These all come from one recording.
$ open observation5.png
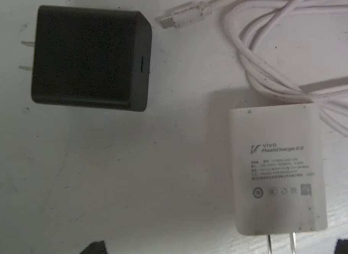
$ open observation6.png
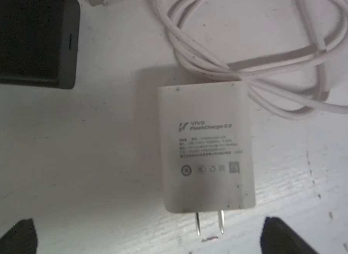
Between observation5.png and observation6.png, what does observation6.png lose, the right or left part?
left

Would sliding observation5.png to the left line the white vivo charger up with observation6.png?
yes

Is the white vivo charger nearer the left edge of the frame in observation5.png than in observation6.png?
no

